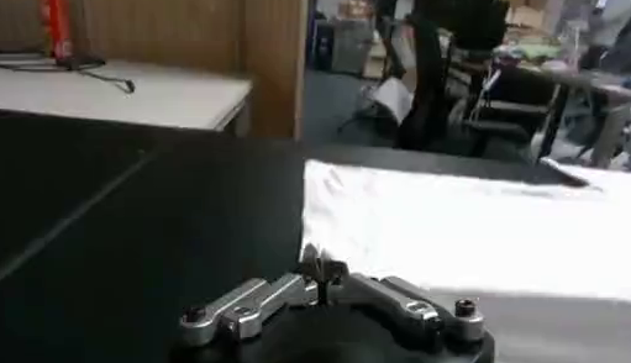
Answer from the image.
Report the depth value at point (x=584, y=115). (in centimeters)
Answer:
298.5 centimeters or so.
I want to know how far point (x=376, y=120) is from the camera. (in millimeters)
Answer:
4018 millimeters or so.
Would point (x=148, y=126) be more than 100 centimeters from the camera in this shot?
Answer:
no
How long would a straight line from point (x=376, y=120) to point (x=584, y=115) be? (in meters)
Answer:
Close to 1.701 meters.
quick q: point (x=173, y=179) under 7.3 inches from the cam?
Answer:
no
